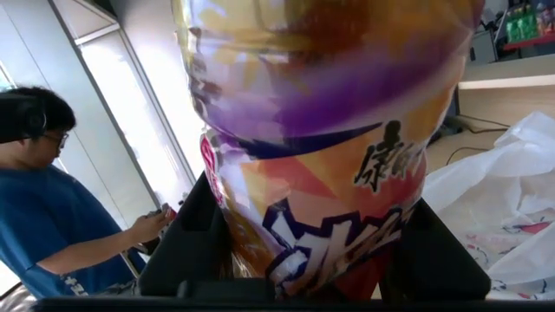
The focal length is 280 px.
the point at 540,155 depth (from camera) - 43 centimetres.
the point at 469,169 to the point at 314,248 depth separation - 42 centimetres.
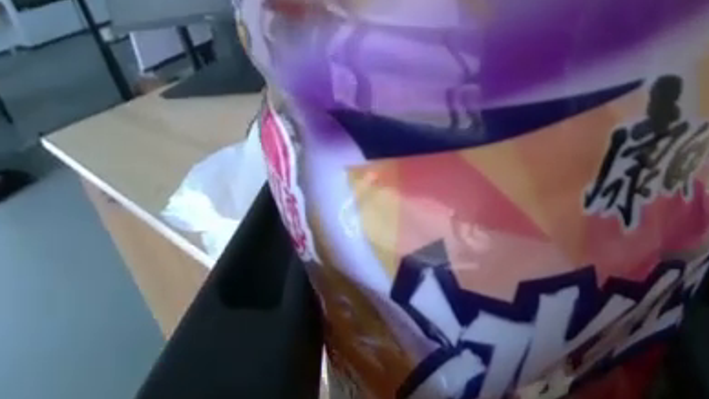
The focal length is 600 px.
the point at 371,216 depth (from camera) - 7 centimetres.
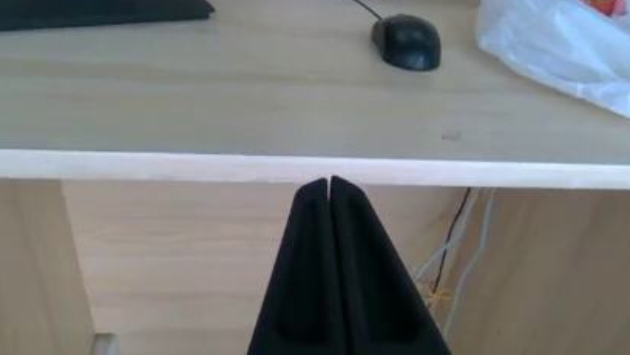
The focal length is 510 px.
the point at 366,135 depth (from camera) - 33 centimetres.
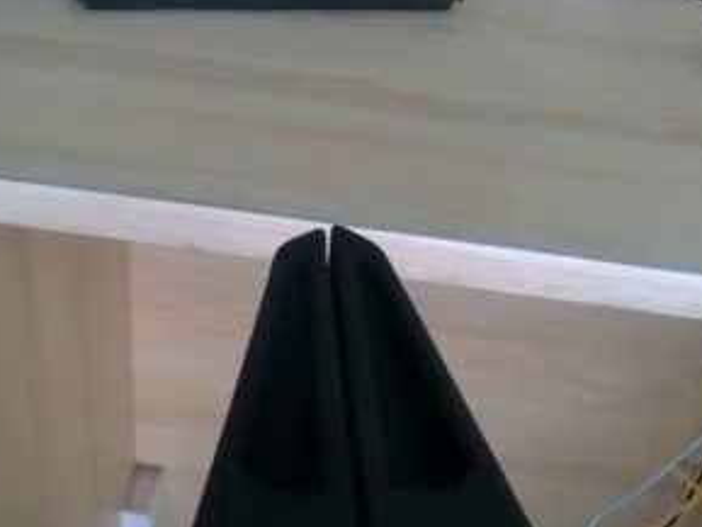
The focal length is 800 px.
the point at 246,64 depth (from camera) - 37 centimetres.
